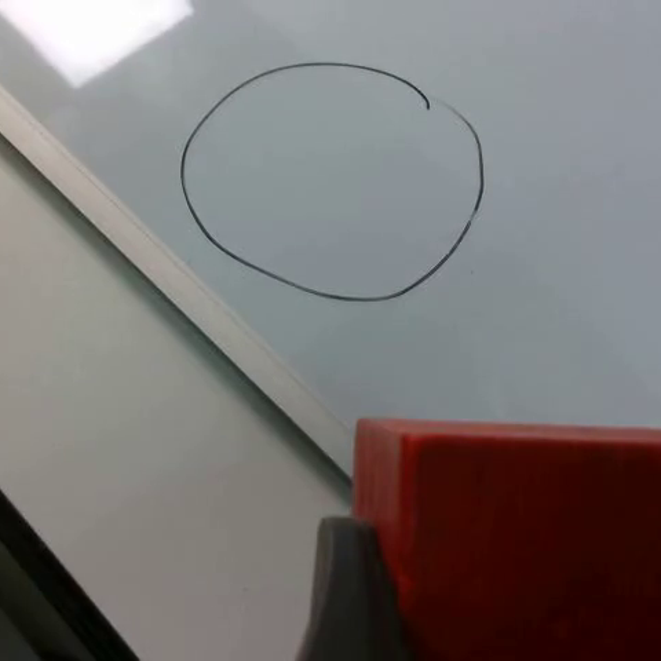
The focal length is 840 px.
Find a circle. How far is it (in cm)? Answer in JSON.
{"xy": [332, 181], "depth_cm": 39.3}
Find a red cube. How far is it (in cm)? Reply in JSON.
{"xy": [518, 539], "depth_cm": 11.0}
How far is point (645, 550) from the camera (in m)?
0.11
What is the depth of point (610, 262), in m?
0.37
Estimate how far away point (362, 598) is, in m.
0.09
